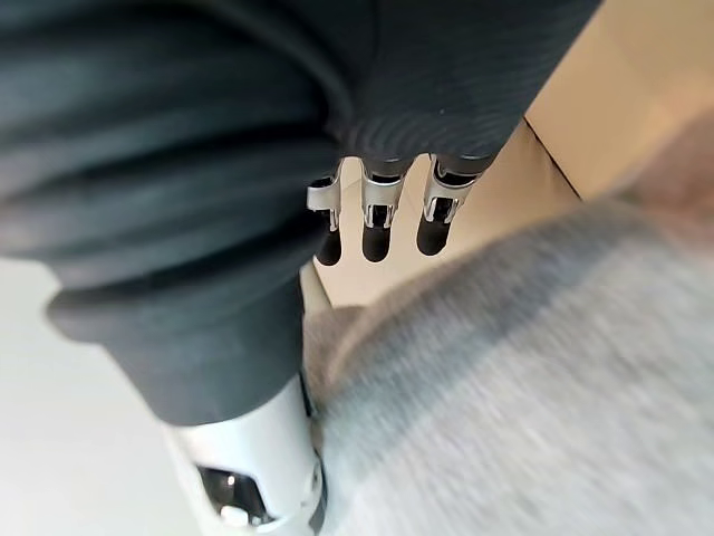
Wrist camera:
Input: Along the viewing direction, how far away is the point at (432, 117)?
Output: 74 mm
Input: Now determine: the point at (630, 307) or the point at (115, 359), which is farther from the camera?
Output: the point at (630, 307)
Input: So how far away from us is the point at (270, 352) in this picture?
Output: 76 mm
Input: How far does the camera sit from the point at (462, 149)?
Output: 90 mm
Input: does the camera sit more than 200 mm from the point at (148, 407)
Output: no
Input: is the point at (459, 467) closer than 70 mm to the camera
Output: no
